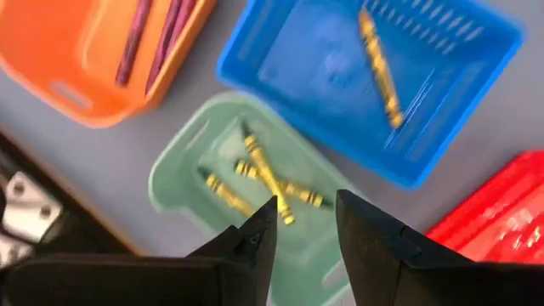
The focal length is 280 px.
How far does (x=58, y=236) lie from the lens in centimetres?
23.7

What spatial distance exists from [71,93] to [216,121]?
0.112 metres

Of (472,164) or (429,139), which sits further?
(472,164)

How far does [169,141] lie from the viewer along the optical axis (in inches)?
9.66

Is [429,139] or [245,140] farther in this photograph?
[245,140]

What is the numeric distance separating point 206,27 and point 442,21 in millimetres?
174

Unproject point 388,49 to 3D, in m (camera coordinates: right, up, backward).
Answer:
(0.090, 0.084, -0.216)

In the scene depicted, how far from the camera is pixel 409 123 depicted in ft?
0.709

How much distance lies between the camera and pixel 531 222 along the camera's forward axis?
220 millimetres

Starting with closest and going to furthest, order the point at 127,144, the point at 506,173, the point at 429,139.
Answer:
1. the point at 429,139
2. the point at 506,173
3. the point at 127,144

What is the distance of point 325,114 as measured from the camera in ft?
0.744

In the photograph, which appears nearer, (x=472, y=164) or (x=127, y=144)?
(x=472, y=164)

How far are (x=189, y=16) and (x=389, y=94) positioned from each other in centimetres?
17.0

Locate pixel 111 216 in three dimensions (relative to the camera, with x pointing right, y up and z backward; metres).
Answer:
(-0.157, -0.058, -0.263)

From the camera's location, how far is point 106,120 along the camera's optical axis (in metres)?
0.184

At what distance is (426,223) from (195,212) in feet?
0.645

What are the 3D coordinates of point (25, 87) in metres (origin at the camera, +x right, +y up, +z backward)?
(-0.227, 0.063, -0.248)

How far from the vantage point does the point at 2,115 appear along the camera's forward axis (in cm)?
25.4

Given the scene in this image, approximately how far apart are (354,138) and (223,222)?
0.427 ft

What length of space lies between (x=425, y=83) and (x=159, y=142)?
23.0cm

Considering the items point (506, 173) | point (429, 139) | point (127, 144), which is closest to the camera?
point (429, 139)

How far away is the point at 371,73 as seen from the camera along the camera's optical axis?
219 mm

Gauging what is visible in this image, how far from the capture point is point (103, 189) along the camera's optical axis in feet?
0.850
